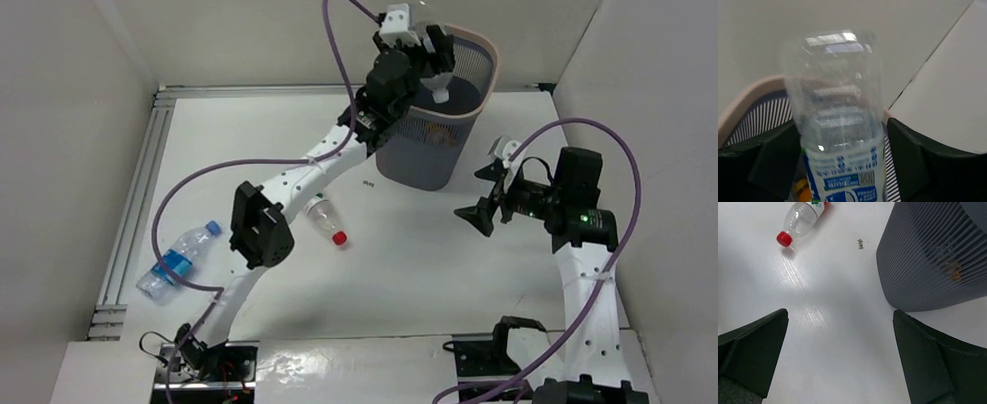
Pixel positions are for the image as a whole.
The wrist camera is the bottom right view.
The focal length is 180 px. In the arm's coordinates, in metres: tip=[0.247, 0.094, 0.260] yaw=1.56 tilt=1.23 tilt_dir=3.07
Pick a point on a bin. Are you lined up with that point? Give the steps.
Bin: at (936, 249)
Spot straight below the gripper: (825, 341)
Offset right in the picture ≈ 0.119 m
Offset up in the picture ≈ 0.090 m
Picture right, in the arm's axes = (cos(yaw), sin(yaw)) = (cos(1.56), sin(1.56)) = (0.011, 1.000)
Picture up, in the arm's axes = (-sin(yaw), cos(yaw)) = (-1.000, 0.011)
Move = offset right × picture right + offset up × picture up = 0.119 × (0.011, 1.000) + 0.090 × (-1.000, 0.011) = (-0.089, 0.120) m
Goal = tip + move = (0.247, 0.094) + (-0.089, 0.120) = (0.158, 0.214) m
Length of the move = √((-0.089)² + 0.120²) = 0.149 m
Lined up (within 0.02 m)? 0.149 ≥ 0.02, so no
